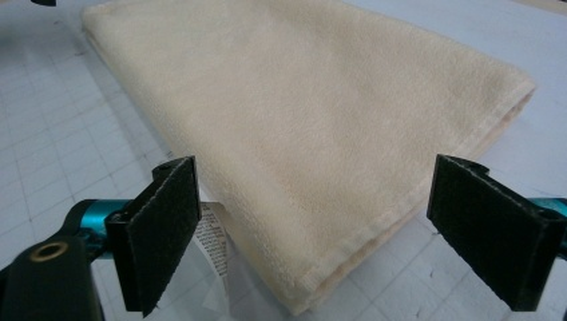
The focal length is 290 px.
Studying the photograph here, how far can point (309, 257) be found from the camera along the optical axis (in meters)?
0.111

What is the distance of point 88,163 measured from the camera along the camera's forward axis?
0.193 metres

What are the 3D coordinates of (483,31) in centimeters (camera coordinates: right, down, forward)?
(17.6, -11.3, 25.3)

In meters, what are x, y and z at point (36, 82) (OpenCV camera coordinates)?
(-0.224, -0.071, 0.262)

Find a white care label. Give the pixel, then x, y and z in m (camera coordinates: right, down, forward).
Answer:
(215, 244), at (-0.032, 0.040, 0.139)

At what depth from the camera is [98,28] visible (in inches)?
10.33

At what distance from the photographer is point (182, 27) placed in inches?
9.86

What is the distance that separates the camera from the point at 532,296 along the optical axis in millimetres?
66

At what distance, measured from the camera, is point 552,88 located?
202 mm

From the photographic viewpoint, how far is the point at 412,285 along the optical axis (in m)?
0.130

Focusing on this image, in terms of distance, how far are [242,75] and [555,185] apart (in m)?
0.194

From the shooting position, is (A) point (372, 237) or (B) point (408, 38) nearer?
(A) point (372, 237)

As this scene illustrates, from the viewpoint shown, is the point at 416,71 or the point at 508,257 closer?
the point at 508,257

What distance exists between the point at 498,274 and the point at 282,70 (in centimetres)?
16.4

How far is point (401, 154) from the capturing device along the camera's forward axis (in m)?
0.147

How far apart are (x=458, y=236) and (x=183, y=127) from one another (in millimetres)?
141

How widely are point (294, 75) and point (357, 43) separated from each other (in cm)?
5.0
